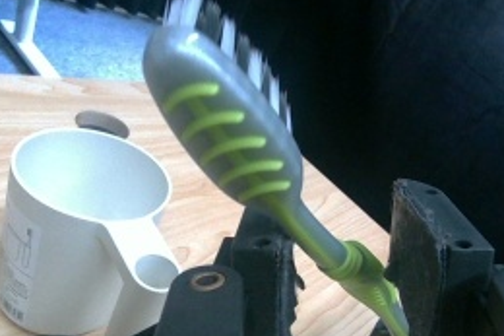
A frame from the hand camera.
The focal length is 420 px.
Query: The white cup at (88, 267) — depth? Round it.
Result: ~20 centimeters
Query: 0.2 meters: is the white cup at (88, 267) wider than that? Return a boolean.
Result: false
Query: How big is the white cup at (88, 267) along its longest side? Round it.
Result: ~11 centimeters
